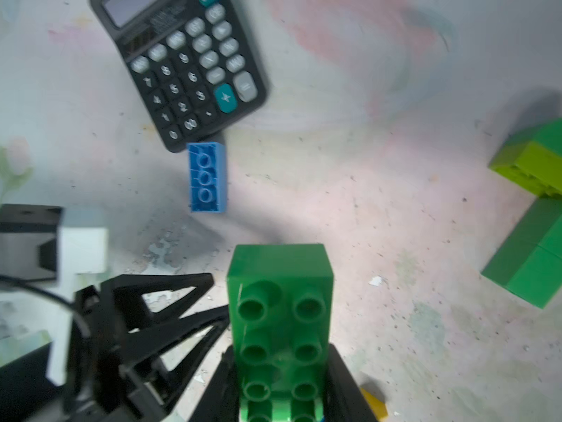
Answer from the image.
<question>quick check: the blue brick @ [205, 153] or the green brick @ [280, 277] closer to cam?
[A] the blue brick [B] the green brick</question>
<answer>B</answer>
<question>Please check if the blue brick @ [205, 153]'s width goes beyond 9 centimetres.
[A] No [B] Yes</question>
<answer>A</answer>
